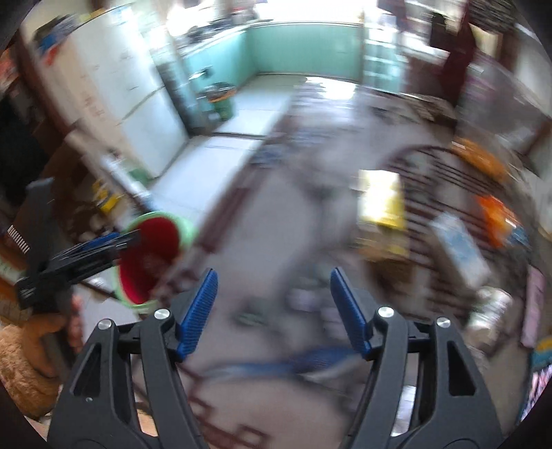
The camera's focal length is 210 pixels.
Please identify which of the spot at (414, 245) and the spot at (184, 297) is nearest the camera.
spot at (184, 297)
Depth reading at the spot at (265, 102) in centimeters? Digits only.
192
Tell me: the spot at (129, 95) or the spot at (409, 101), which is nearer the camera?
spot at (409, 101)
